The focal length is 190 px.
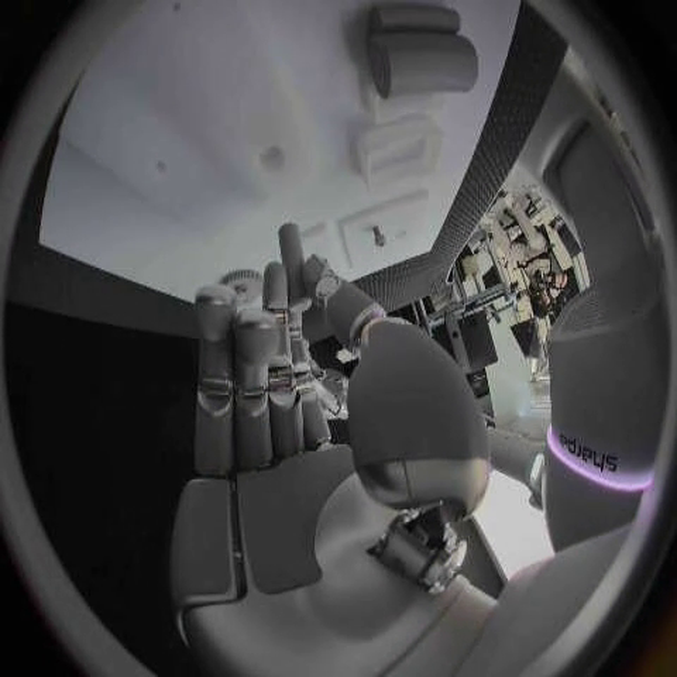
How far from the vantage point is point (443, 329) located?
1.207m

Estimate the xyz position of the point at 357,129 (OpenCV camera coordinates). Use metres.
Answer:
(0.018, -0.122, 0.106)

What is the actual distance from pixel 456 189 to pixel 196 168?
0.271 m

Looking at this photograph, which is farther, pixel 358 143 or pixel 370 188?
pixel 370 188

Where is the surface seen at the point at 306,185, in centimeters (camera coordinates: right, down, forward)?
(-2.3, -10.4, 14.2)

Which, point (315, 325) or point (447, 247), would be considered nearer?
point (447, 247)

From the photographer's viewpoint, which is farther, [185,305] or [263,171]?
[185,305]

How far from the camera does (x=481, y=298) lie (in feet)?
3.385

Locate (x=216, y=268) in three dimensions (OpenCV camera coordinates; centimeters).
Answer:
(-13.4, -6.3, 18.9)

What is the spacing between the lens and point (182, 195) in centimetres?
9.8

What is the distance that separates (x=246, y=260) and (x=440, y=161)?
227 millimetres

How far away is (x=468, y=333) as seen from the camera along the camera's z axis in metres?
1.138

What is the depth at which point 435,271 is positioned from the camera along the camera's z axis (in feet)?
1.491

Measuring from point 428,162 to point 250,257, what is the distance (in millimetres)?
206

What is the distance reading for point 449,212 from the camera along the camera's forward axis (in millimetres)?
232

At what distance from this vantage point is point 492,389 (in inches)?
108.57

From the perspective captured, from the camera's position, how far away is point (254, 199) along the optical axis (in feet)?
0.438

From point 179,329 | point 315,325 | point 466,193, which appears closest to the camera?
point 466,193

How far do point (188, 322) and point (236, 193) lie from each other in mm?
236

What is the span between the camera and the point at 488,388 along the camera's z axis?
280.5cm

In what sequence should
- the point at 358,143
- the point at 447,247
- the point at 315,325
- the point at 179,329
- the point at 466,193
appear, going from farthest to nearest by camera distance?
the point at 315,325 > the point at 447,247 > the point at 179,329 > the point at 466,193 > the point at 358,143

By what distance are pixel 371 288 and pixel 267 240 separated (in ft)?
0.939

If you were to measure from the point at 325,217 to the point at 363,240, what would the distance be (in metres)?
0.073
